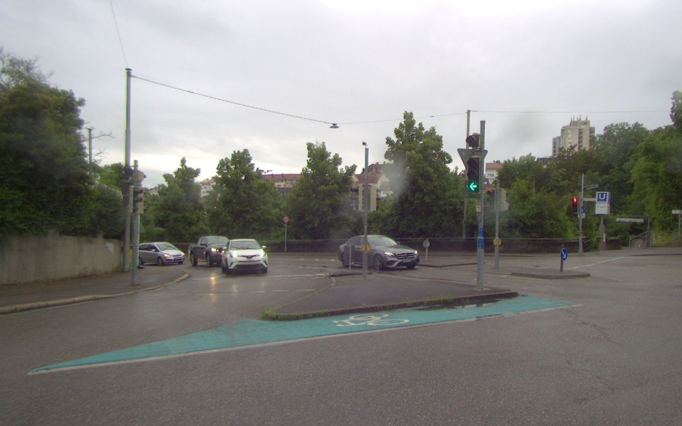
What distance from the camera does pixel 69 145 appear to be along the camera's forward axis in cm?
1448

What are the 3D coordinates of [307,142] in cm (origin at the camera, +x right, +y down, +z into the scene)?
(-292, -597, 4031)

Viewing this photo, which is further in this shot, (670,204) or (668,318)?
(670,204)

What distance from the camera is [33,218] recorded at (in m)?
14.6

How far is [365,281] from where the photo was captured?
42.1 ft

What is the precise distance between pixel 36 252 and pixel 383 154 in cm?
2497

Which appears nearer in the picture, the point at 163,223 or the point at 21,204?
the point at 21,204

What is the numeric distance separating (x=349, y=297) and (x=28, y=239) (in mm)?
11388

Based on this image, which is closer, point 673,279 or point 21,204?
point 673,279

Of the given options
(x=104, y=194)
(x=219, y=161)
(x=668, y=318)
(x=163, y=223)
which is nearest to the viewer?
(x=668, y=318)

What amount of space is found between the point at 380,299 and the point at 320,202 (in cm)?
3039

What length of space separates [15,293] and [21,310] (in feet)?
8.26

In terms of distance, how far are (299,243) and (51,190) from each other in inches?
998

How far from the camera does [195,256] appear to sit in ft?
96.9

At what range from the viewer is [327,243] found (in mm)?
37779

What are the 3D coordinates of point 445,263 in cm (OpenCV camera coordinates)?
(441, 206, 1892)

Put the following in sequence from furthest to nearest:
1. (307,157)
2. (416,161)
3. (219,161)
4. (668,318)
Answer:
(219,161) > (307,157) > (416,161) > (668,318)

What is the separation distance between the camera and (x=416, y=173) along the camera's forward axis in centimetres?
3197

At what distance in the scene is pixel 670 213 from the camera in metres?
29.3

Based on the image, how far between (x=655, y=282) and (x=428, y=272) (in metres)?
6.82

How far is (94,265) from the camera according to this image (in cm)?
1843

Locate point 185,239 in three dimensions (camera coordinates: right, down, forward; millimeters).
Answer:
(-16844, 2742, 49721)

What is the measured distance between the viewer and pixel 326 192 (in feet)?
127
